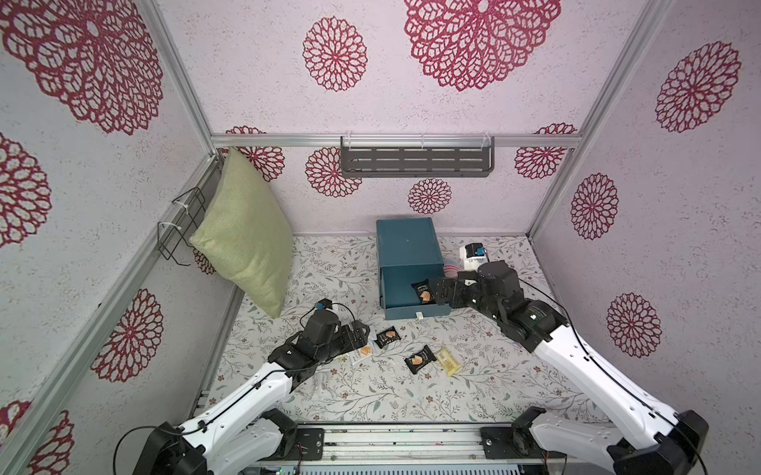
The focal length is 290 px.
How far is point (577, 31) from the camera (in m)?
0.750
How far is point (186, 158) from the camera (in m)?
0.867
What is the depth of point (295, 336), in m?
0.643
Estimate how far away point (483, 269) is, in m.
0.561
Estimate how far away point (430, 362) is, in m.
0.895
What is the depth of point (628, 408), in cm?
41.4
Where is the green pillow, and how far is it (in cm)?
(254, 252), 85.8 cm
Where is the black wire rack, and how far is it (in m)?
(174, 238), 0.770 m
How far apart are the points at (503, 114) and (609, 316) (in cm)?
68.8
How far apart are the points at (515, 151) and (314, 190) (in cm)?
73.0
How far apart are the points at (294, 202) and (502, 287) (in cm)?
88.8
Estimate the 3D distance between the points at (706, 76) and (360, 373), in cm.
105.9
